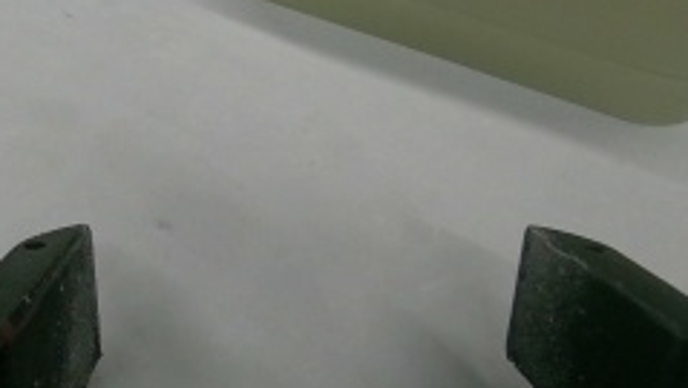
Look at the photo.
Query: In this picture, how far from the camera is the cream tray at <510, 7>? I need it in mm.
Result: 141
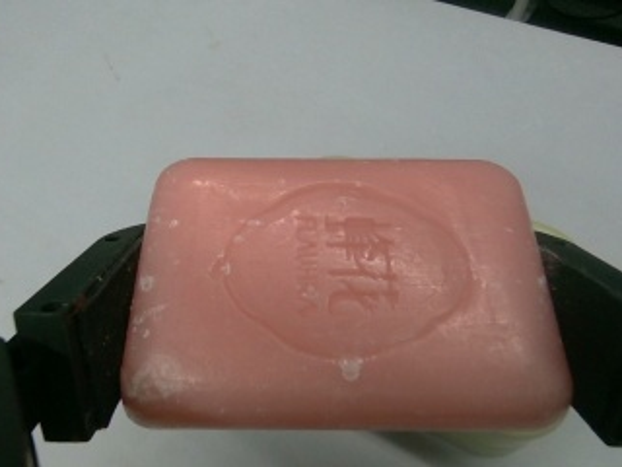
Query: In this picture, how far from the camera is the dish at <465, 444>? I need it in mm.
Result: 156
